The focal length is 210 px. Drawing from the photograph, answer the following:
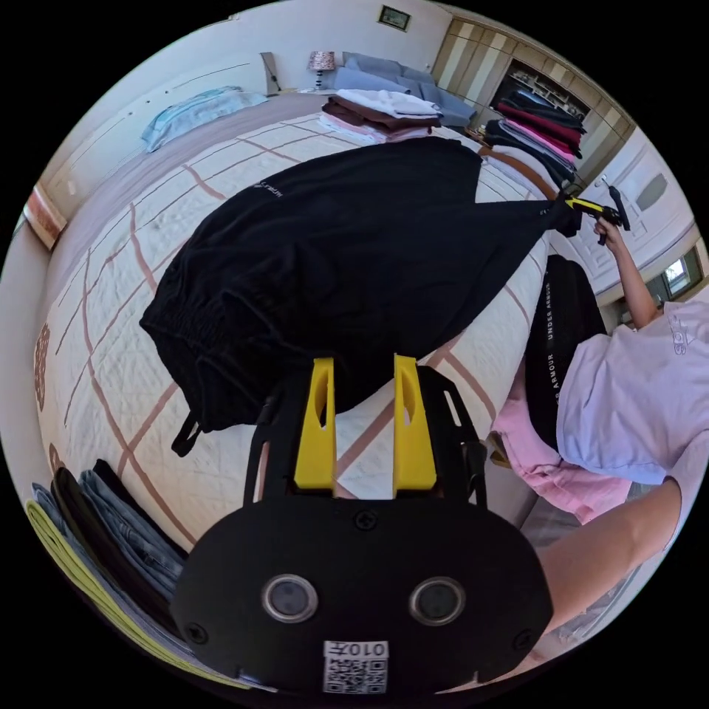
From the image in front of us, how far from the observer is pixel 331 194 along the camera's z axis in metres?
0.253

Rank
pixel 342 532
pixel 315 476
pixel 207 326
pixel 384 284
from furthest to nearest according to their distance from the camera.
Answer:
pixel 384 284 → pixel 207 326 → pixel 315 476 → pixel 342 532

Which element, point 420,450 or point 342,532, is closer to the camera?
point 342,532

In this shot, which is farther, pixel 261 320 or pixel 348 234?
pixel 348 234

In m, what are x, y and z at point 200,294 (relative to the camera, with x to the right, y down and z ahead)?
(-0.170, -0.072, 0.179)

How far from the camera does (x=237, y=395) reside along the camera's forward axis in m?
0.163

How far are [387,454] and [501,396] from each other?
0.584ft

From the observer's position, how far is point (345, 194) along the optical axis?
0.841 feet

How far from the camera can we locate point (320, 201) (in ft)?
0.808

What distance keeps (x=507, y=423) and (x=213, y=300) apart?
0.662 meters

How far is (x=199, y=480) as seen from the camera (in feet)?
0.508

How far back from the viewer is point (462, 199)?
0.306m

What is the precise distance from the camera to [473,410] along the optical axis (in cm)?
21.7

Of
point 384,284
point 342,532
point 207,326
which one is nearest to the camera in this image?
point 342,532

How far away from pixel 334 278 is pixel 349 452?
17.6 centimetres

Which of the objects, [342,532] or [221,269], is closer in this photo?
[342,532]

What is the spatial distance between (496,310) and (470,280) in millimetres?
61

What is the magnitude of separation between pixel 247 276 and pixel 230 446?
17.3cm

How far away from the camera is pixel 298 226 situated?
229 mm

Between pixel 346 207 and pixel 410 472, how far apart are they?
31.8 centimetres

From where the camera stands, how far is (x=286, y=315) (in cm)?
19.0

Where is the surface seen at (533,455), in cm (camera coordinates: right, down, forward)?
(50.1, 26.7, 42.4)

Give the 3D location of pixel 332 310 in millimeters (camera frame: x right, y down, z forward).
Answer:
(-26, -52, 206)
